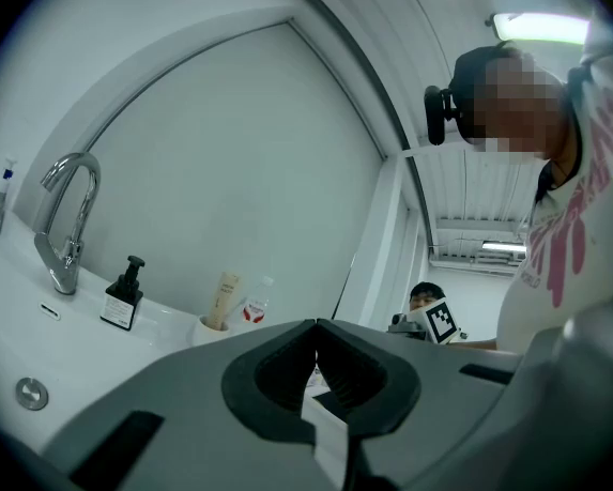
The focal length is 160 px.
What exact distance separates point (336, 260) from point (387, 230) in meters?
0.544

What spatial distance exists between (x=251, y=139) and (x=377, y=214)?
111.7 cm

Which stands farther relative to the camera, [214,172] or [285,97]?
[285,97]

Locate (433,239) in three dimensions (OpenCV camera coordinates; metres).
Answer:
(2.531, -0.107, 2.704)

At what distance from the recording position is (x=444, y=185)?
175.6cm

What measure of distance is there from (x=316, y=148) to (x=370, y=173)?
729 millimetres

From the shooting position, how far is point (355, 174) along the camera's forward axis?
1177 mm

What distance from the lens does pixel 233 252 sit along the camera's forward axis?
24.94 inches

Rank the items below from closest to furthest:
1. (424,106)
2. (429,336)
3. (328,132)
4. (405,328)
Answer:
(429,336), (405,328), (328,132), (424,106)

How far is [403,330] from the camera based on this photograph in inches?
7.98

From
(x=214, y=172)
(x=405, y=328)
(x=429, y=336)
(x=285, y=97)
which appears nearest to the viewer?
(x=429, y=336)

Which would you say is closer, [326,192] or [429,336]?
[429,336]

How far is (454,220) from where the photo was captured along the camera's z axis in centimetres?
221.2

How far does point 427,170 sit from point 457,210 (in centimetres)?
104.2

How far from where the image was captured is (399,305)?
172.8 cm

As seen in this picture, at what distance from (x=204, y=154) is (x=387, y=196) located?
1382mm

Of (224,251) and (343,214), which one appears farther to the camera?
(343,214)

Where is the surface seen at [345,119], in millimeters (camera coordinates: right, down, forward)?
(296, -988, 1040)

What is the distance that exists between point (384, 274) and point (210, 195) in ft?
5.638

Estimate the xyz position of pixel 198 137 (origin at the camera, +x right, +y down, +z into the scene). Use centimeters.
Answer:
(-41.0, -40.0, 47.1)

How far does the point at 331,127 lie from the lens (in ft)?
3.085

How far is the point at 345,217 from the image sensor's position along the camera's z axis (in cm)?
112.2

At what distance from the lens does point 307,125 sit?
81.0cm
